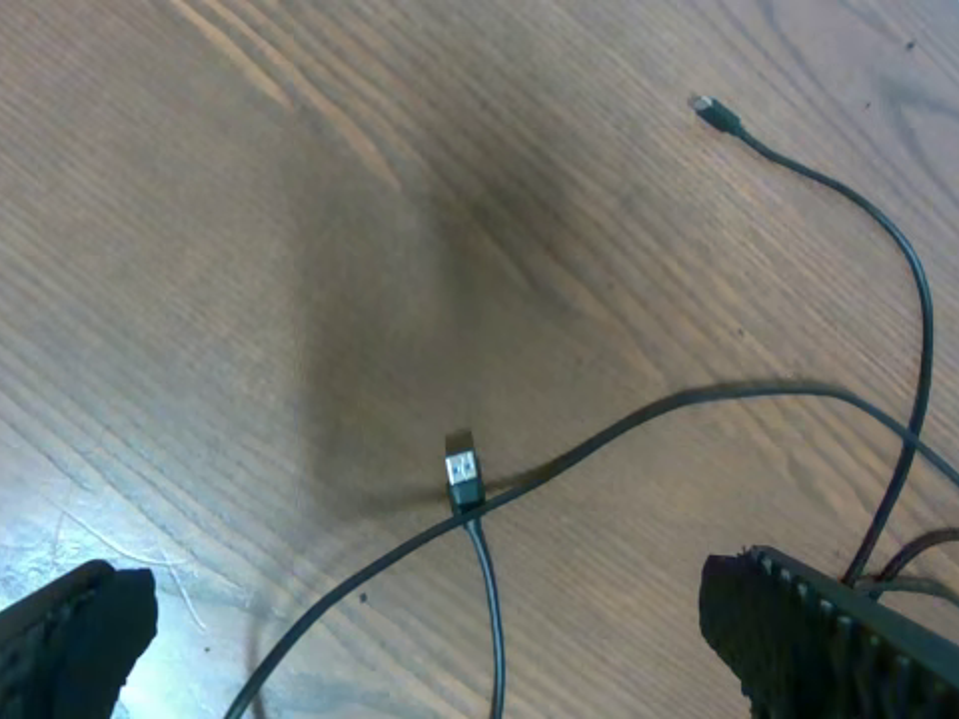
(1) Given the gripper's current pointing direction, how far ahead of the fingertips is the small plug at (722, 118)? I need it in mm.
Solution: 305 mm
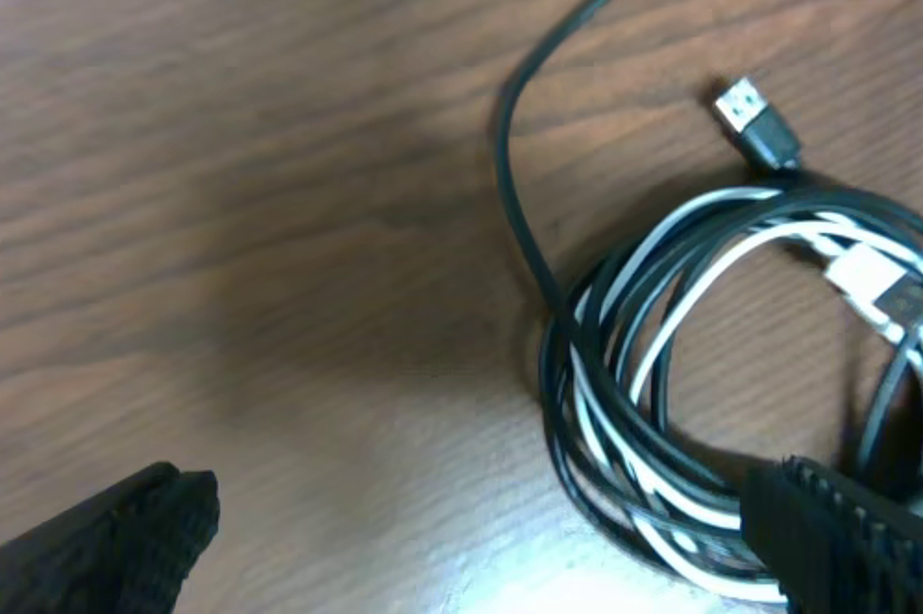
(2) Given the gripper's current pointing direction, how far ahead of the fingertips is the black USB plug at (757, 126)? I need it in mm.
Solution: 118 mm
